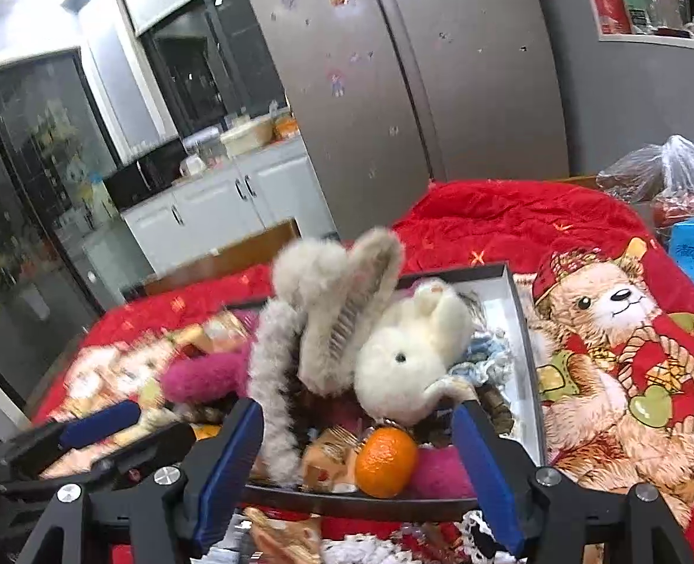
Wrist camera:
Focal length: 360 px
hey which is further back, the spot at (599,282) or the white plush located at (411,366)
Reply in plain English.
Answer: Checking the spot at (599,282) against the white plush located at (411,366), the farther from the camera turns out to be the spot at (599,282).
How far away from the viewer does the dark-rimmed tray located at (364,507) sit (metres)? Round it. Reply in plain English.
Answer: The z-distance from the camera to the dark-rimmed tray located at (364,507) is 0.17 metres.
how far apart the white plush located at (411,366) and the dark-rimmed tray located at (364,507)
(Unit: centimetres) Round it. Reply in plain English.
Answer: The white plush located at (411,366) and the dark-rimmed tray located at (364,507) sit about 9 centimetres from each other.
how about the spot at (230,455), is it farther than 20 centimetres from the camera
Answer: Nope
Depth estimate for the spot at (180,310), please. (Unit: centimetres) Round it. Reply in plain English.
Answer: In this image, the depth of the spot at (180,310) is roughly 52 centimetres.
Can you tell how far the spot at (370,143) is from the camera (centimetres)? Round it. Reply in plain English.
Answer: The range from the camera to the spot at (370,143) is 115 centimetres.
